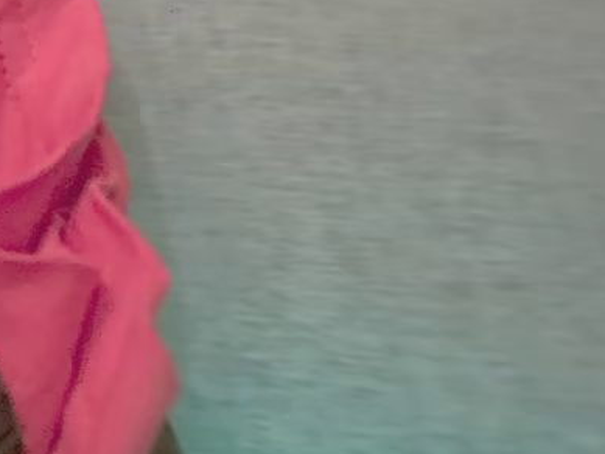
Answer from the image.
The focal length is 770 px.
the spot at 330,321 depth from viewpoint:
11.9 centimetres.
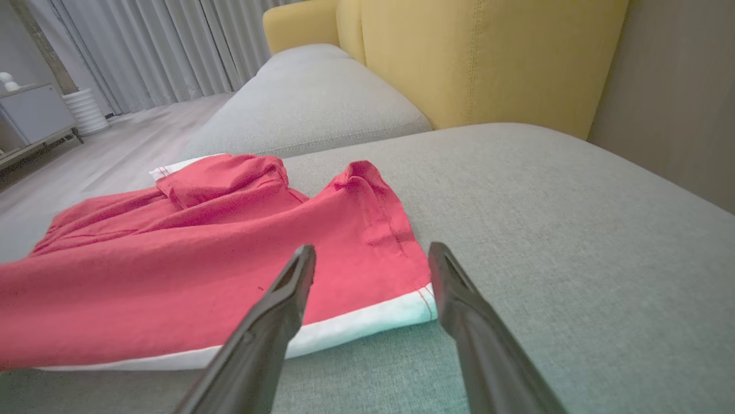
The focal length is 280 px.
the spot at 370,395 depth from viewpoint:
13.8 centimetres.
